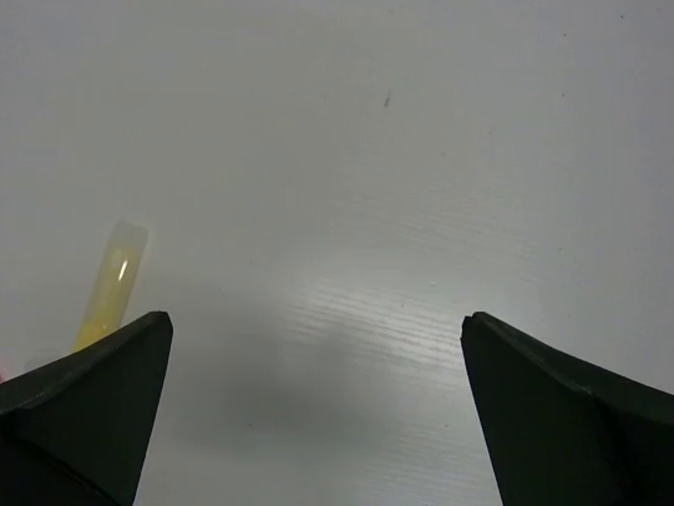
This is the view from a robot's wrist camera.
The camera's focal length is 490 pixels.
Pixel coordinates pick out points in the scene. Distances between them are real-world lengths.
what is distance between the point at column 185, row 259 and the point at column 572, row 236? 26.8 centimeters
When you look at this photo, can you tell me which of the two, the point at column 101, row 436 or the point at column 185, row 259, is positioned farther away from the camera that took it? The point at column 185, row 259
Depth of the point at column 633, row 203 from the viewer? 34.4 centimeters
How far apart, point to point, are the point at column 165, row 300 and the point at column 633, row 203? 33.2 centimeters
